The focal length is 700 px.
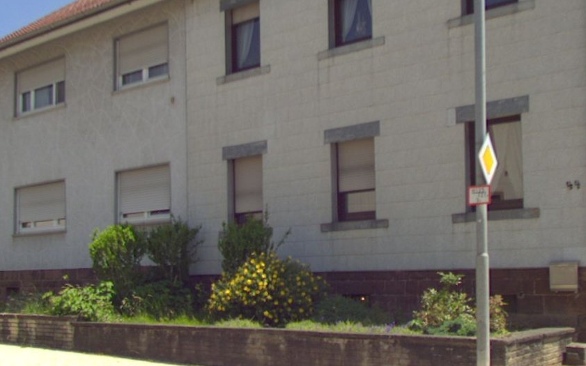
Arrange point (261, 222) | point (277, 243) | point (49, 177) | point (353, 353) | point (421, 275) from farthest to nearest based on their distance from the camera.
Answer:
point (49, 177) → point (277, 243) → point (261, 222) → point (421, 275) → point (353, 353)

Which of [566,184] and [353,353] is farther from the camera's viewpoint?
[566,184]

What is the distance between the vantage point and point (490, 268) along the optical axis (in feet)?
35.4

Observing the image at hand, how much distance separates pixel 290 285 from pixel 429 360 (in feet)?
10.4

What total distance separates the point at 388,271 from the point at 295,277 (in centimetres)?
198

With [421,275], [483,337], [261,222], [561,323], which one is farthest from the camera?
[261,222]

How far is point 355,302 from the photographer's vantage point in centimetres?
1065

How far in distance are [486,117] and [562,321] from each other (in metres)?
3.23

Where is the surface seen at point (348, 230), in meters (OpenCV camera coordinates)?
(0.97, 0.82, 12.32)

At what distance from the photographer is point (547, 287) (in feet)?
33.8

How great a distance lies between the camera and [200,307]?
1263 cm

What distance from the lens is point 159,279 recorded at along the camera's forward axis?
1374 centimetres

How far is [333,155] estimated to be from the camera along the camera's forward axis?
1277cm

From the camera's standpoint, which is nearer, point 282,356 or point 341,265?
point 282,356

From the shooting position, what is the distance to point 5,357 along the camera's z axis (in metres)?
10.7

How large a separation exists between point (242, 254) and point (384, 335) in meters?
4.13

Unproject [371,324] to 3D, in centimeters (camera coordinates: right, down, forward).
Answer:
(109, 192, 961)

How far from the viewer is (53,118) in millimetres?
17581

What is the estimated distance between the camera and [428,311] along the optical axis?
9.62 m

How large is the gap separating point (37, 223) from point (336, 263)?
372 inches

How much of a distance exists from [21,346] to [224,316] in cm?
425

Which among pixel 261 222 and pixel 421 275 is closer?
pixel 421 275

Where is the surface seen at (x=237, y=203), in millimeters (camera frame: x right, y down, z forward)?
(-1146, 420, 14104)
